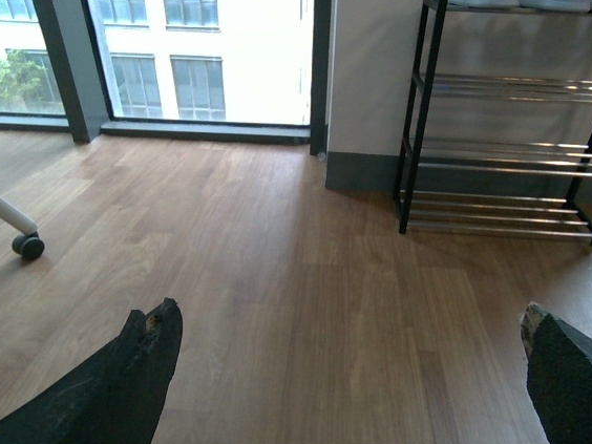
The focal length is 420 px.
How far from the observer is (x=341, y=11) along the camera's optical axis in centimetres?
97.8

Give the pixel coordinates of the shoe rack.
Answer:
(521, 152)

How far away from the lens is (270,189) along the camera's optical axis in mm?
1259

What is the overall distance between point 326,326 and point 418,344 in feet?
0.548

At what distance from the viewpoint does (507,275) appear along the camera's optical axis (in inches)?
35.71

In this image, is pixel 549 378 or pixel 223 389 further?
pixel 223 389

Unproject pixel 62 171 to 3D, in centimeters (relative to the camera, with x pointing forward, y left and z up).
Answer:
(133.6, 73.3, 15.8)

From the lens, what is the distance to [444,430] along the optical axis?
1.984 ft

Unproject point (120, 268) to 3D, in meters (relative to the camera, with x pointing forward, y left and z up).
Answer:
(0.921, 0.382, -0.100)

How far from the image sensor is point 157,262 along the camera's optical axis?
0.936 meters

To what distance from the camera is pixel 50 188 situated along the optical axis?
1.239 meters

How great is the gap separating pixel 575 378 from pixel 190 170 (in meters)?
1.344

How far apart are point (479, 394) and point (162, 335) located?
0.695 m

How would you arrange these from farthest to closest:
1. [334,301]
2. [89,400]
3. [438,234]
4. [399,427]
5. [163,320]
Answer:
[438,234] → [334,301] → [399,427] → [163,320] → [89,400]

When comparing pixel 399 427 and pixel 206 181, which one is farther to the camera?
pixel 206 181

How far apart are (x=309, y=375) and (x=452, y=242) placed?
53.3cm

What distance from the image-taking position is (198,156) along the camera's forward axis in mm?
1447

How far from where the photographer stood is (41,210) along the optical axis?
1.125 metres
